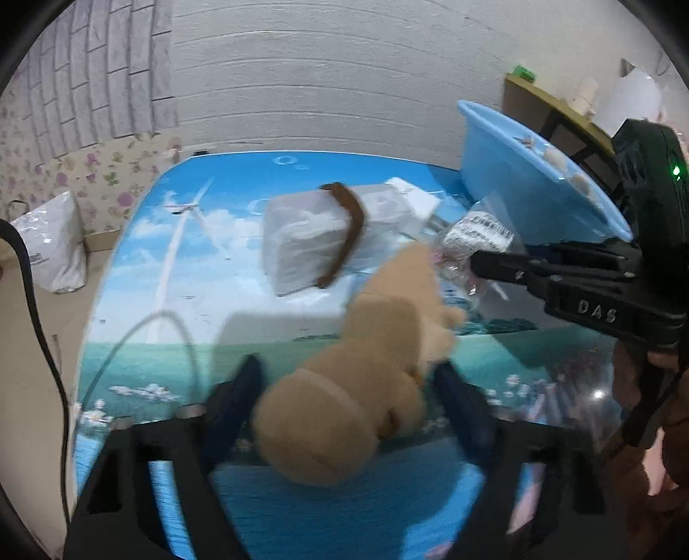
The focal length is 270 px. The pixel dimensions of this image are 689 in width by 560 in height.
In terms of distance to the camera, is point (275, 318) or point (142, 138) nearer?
point (275, 318)

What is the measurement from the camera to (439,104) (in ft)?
1.896

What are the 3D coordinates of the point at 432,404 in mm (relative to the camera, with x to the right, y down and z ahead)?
(46, 62, 125)

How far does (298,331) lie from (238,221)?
3.92 inches

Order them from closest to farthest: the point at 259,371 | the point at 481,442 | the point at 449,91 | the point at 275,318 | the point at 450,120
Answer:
the point at 481,442, the point at 259,371, the point at 275,318, the point at 449,91, the point at 450,120

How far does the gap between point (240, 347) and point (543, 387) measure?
199mm

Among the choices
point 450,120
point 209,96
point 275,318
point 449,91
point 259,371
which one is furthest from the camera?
point 450,120

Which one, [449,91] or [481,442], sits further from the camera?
[449,91]

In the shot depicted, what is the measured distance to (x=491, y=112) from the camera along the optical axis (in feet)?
0.870

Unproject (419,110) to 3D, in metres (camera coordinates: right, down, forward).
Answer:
(0.205, -0.492, 0.596)

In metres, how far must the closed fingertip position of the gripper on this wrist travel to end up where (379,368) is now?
0.040

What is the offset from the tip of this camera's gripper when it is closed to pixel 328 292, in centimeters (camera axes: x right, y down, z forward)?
(-1.0, -3.2, 2.6)

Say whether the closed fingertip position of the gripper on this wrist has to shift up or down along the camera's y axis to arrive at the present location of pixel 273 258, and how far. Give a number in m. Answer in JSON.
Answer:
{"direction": "up", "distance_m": 0.049}

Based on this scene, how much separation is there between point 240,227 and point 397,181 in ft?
0.419

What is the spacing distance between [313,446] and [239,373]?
40mm

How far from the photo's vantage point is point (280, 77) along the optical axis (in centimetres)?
46.9

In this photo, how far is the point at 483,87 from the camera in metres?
0.522

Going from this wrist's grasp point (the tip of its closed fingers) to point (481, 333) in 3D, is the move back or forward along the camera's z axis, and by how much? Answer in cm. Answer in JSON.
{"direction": "forward", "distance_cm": 2.7}

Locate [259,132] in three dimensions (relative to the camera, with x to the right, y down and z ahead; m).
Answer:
(-0.226, -0.409, 0.581)

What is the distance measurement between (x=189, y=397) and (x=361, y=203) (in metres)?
0.127

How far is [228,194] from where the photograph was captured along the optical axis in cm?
19.9

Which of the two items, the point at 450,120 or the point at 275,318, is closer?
the point at 275,318

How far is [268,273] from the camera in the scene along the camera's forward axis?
0.141m

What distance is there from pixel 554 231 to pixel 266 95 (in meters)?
0.651

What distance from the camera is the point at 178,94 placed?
1.381ft

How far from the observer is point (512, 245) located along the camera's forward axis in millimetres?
159

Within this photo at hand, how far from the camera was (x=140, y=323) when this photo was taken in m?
0.121
